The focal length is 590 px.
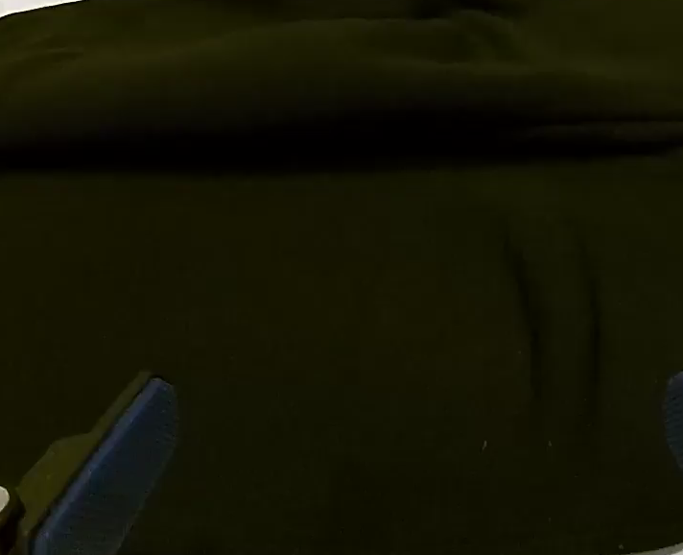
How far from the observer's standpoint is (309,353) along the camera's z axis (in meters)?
0.176

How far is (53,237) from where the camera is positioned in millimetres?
215

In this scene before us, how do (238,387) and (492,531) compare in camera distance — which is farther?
(238,387)

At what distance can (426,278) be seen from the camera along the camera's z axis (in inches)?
7.37

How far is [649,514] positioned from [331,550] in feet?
0.278

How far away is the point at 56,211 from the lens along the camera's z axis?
0.222 meters

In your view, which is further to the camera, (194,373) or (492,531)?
(194,373)

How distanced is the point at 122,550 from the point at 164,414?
6.8 centimetres

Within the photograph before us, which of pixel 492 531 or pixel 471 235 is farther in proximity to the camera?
pixel 471 235

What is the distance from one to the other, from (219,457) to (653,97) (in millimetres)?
216

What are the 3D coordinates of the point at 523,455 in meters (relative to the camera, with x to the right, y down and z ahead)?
(0.048, 0.049, 0.150)

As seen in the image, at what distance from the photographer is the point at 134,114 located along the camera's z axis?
22.6 cm

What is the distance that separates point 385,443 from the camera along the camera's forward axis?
0.517 ft

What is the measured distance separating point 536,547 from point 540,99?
162 millimetres

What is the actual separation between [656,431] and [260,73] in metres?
0.188

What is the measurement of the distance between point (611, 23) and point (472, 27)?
0.080 meters

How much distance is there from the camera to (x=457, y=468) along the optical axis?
0.151 meters

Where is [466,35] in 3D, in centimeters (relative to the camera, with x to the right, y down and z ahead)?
(5.5, -10.9, 24.7)

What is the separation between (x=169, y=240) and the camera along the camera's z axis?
0.681ft

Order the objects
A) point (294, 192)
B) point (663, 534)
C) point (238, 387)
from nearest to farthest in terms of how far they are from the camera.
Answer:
point (663, 534) < point (238, 387) < point (294, 192)

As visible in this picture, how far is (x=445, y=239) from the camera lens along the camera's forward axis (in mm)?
195

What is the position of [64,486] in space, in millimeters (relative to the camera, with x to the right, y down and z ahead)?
(-42, 32, 78)

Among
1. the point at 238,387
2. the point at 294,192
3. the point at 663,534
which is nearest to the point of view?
the point at 663,534
